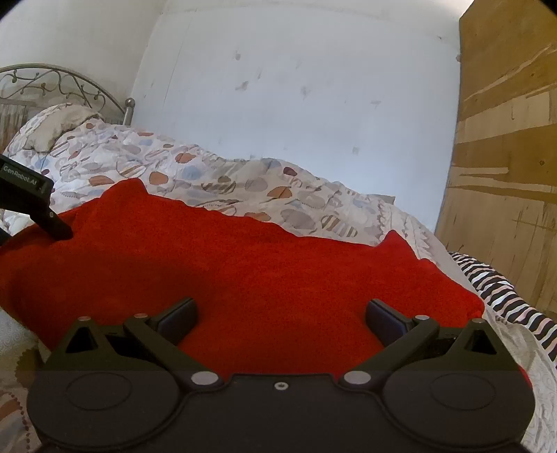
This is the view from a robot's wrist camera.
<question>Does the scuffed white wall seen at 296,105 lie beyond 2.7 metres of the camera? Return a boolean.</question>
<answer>False</answer>
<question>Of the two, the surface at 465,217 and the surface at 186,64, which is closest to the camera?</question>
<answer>The surface at 465,217.</answer>
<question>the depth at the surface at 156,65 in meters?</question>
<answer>~1.50 metres.</answer>
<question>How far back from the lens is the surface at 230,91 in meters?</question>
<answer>~1.47 metres.</answer>
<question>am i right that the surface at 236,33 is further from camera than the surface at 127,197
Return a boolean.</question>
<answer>True</answer>
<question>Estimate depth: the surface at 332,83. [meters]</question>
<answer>~1.35 metres.</answer>
